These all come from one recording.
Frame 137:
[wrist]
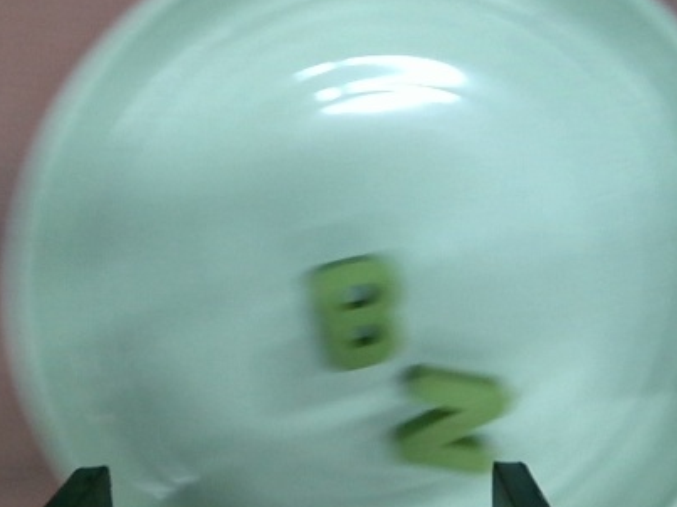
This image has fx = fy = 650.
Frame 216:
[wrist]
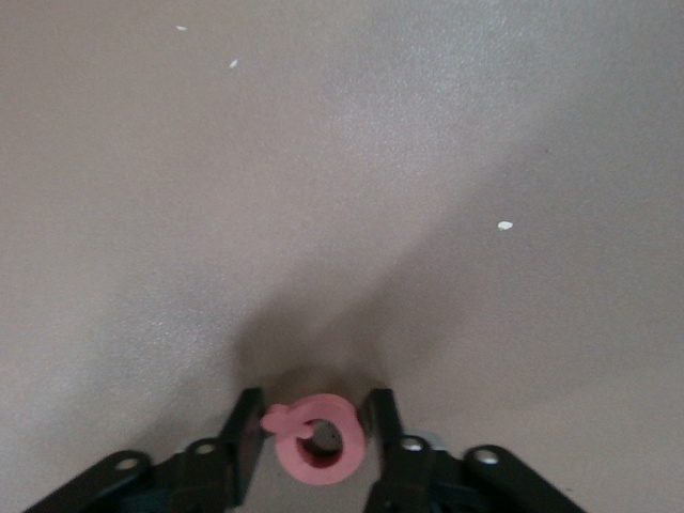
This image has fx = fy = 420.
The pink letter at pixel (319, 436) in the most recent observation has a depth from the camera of 6.0 in.
